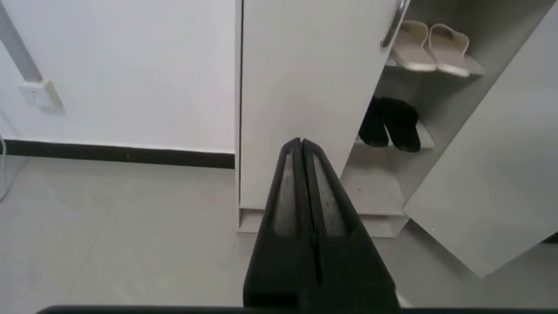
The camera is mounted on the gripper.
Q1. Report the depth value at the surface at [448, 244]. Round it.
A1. about 72 centimeters

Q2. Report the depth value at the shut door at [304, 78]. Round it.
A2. about 48 centimeters

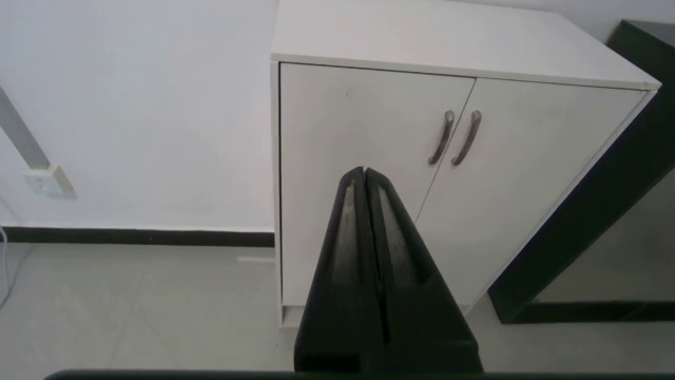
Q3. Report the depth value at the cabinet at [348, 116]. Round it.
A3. about 44 centimeters

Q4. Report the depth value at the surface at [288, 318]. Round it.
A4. about 92 centimeters

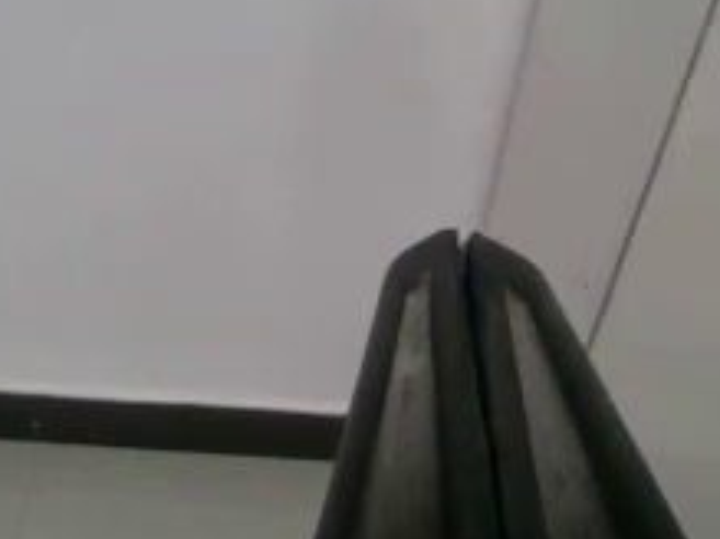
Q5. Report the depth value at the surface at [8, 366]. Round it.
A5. about 99 centimeters

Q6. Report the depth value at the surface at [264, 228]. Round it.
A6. about 87 centimeters

